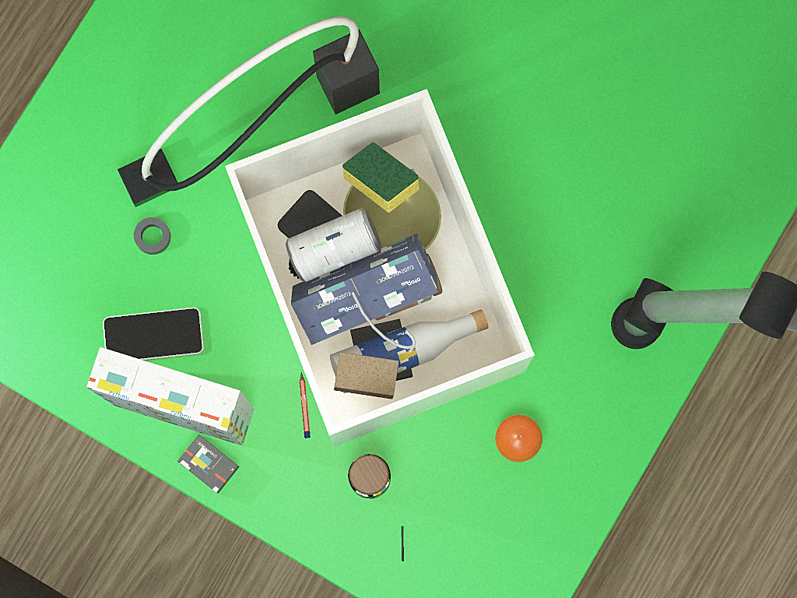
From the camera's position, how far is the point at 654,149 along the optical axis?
116.99 inches

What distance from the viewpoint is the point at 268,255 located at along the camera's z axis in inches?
115.93

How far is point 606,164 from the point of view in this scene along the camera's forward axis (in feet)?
9.738

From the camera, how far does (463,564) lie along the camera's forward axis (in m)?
2.883

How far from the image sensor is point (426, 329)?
285.9cm

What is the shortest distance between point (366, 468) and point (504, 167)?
508 millimetres

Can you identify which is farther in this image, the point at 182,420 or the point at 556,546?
the point at 556,546

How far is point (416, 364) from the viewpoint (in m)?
2.864

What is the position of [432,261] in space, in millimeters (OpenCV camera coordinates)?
(50, -56, 2944)

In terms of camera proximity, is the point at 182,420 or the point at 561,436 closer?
the point at 182,420

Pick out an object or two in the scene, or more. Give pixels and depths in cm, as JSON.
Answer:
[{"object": "sponge", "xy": [380, 177], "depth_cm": 281.2}, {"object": "phone", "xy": [155, 333], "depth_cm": 292.2}]

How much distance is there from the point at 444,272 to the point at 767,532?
3.031 feet

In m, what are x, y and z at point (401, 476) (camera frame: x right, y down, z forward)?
(0.004, 0.260, 2.901)

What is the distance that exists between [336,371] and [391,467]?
0.665 feet

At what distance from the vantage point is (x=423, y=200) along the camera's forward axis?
2.879 m

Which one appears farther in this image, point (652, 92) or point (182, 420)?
point (652, 92)

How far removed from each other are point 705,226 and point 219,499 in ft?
2.708

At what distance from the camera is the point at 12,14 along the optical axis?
3.631 m
